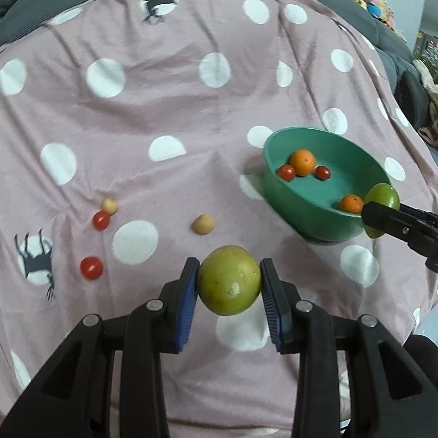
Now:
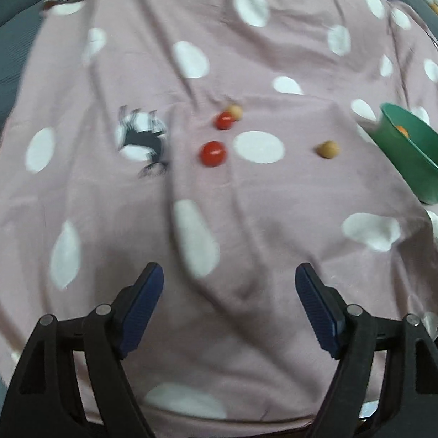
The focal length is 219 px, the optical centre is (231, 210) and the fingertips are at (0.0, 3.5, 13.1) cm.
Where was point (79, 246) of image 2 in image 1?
[25, 368]
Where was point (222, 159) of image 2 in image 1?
[101, 270]
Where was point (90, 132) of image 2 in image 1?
[1, 266]
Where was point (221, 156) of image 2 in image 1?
[98, 269]
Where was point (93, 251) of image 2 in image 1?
[33, 371]
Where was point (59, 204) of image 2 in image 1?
[4, 331]
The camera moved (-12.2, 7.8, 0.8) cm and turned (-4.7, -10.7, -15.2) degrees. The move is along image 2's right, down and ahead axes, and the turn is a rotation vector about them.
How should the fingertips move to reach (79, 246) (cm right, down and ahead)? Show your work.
Match in image 1: (25, 368)
Lens distortion: too large to triangulate
Estimated depth ≈ 17.7 cm
Right of the camera ≈ -15.0 cm
Down from the camera ≈ 3.6 cm
Offset = (right, down, depth) - fingertips = (-15.0, 3.6, 17.7) - (0.0, 3.5, 13.1) = (-15.0, 0.1, 4.6) cm
Is that point where the fingertips would close? no
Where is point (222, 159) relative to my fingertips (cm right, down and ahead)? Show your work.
Match in image 1: (101, 270)
Lens distortion: too large to triangulate
Estimated depth ≈ 25.6 cm
Right of the camera = (x - centre x) × depth / focal length = (222 - 231) × 25.6 / 219 = -1.1 cm
Down from the camera = (y - centre y) × depth / focal length = (159 - 210) × 25.6 / 219 = -6.0 cm
Offset = (right, down, depth) - fingertips = (-1.1, -6.0, 25.6) - (0.0, 3.5, 13.1) = (-1.1, -9.5, 12.5) cm
Is that point where the fingertips would close? no
